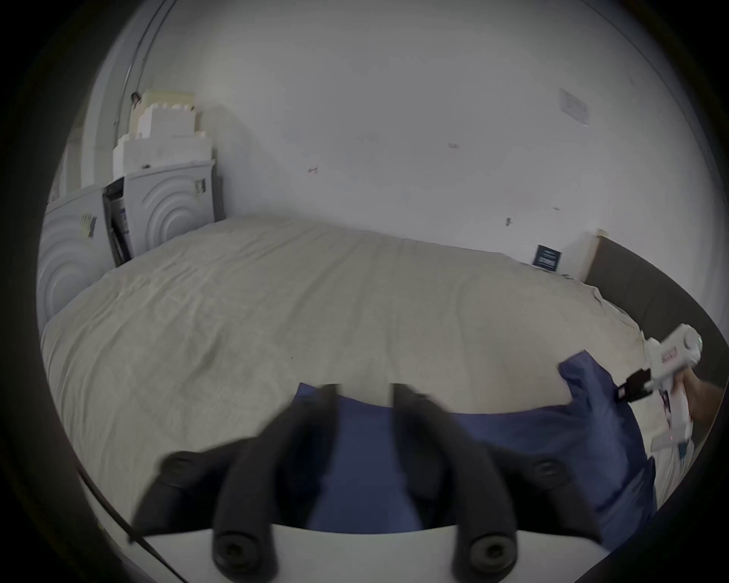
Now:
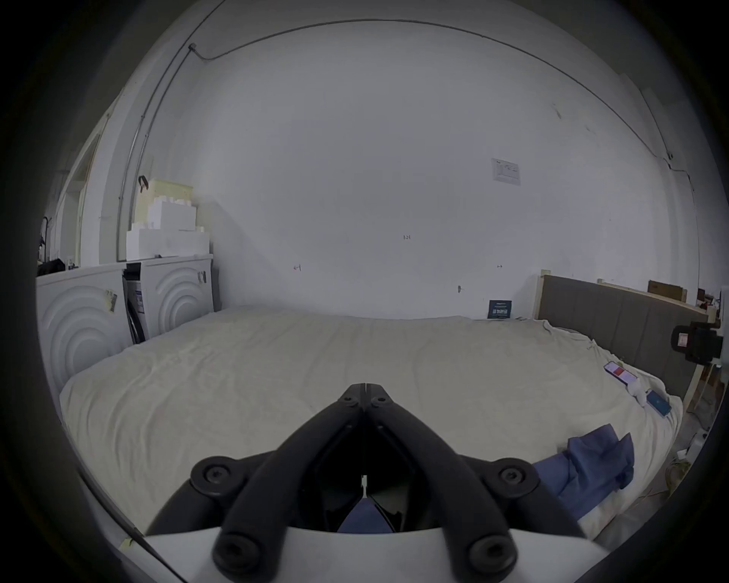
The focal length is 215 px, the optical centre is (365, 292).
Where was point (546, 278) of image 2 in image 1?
[602, 240]
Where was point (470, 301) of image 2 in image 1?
[516, 240]
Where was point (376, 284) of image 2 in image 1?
[410, 197]
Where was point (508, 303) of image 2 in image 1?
[557, 254]
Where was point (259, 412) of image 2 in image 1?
[214, 361]
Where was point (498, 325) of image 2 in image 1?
[547, 277]
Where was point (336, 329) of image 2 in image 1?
[354, 244]
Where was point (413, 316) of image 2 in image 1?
[449, 243]
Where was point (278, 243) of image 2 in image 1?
[292, 141]
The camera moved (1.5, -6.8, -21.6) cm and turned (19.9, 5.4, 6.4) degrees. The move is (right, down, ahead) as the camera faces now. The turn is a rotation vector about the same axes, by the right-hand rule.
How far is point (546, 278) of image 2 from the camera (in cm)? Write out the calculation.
Match in image 1: (602, 240)
Lens distortion: too large to triangulate
Estimated depth ≈ 104.1 cm
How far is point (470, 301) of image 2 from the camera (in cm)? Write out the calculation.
Match in image 1: (516, 240)
Lens distortion: too large to triangulate
Estimated depth ≈ 121.7 cm
